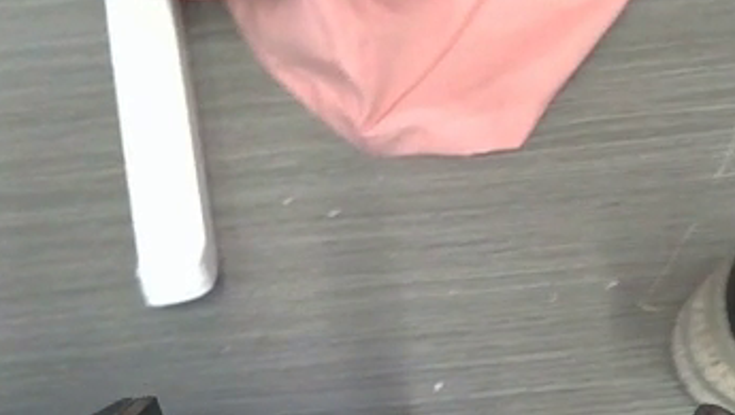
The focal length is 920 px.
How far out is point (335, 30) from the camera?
0.382m

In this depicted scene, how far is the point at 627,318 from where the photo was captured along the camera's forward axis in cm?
38.7

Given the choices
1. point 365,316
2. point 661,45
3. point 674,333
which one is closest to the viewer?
point 674,333

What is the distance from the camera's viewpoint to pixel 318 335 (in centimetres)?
40.1

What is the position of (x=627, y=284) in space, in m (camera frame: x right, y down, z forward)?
(0.113, 0.033, 0.392)

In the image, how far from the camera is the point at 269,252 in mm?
416

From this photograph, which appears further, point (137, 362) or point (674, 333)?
point (137, 362)

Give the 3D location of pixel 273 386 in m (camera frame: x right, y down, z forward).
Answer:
(-0.040, 0.078, 0.396)

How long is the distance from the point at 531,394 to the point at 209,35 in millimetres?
227

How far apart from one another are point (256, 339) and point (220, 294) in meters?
0.027

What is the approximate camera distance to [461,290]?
1.312 feet

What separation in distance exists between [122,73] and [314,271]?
0.408 feet

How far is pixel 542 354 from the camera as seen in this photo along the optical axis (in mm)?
386

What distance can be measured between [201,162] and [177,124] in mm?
19

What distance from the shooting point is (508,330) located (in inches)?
15.42

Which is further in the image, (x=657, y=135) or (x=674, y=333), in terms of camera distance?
(x=657, y=135)

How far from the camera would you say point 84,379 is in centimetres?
40.6

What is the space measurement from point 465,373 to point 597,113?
0.133 m

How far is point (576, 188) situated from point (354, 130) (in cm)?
10.1

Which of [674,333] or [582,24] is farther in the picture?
[582,24]

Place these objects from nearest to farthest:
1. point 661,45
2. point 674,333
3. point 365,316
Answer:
point 674,333 → point 365,316 → point 661,45

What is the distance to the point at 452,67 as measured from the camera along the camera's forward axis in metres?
0.421

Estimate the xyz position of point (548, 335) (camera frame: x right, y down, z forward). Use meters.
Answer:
(0.078, 0.055, 0.389)
